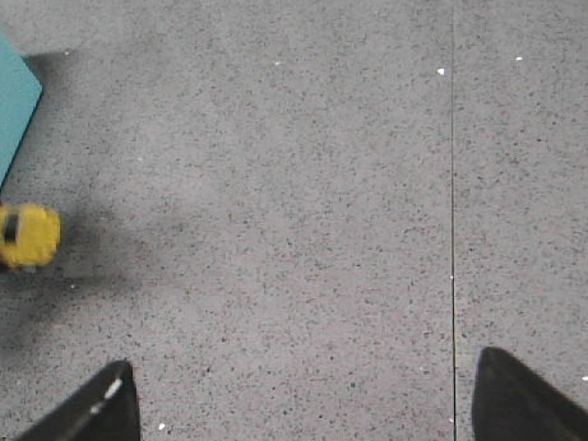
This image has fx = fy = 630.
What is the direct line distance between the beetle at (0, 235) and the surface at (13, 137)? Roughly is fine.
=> Just about 19 cm.
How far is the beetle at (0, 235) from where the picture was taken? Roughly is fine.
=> It's 45 cm away.
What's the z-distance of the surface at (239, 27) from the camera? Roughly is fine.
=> Somewhere near 61 cm.
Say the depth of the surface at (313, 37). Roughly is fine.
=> Estimated at 57 cm.
